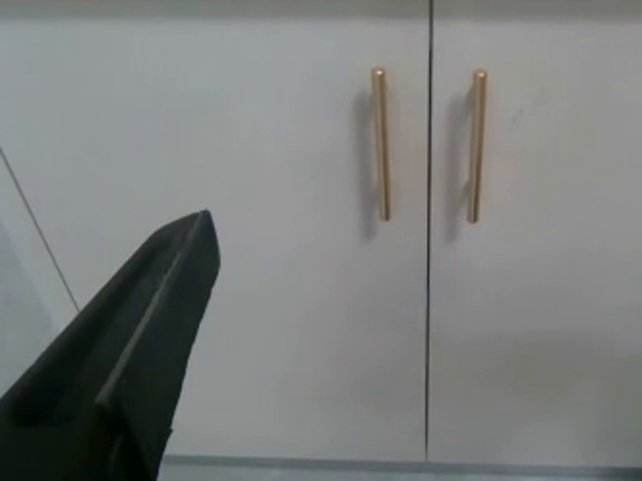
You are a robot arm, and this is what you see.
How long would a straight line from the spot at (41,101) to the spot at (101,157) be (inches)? Approx. 2.4 inches
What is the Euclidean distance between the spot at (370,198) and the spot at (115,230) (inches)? Approx. 9.7 inches
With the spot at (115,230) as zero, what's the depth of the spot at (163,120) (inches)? Approx. -3.5 inches
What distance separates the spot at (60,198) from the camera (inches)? Approx. 24.0 inches
